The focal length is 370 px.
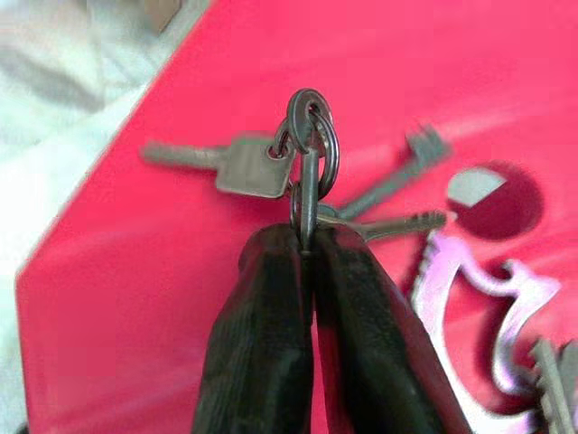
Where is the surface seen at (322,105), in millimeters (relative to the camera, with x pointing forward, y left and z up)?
(104, -10, 31)

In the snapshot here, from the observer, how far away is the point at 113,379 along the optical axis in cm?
10.7

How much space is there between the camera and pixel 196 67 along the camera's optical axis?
0.421 ft

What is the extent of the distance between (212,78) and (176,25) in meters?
0.652

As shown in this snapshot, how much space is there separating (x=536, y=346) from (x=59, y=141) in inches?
27.63

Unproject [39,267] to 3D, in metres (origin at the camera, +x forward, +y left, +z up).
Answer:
(0.113, 0.077, -0.016)

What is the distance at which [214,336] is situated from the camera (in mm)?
62

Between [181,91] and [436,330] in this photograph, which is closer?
[436,330]

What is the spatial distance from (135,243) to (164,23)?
695 mm

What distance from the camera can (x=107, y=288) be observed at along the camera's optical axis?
113 mm

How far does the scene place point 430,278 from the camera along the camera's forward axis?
0.107 metres

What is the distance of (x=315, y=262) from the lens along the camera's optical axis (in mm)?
87

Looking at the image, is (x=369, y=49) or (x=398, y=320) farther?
(x=369, y=49)

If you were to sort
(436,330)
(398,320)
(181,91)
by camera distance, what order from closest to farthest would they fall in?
(398,320)
(436,330)
(181,91)

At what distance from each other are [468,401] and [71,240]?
127 millimetres

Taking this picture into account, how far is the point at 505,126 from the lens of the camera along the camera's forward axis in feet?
0.415

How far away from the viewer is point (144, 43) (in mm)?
663

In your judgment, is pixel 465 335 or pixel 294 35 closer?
pixel 465 335

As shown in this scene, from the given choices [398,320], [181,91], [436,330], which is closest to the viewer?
[398,320]

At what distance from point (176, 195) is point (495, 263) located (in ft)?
0.336

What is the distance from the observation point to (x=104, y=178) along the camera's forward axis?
119 mm

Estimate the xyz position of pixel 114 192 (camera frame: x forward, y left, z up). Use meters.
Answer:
(0.118, 0.056, 0.008)

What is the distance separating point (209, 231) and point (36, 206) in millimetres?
603
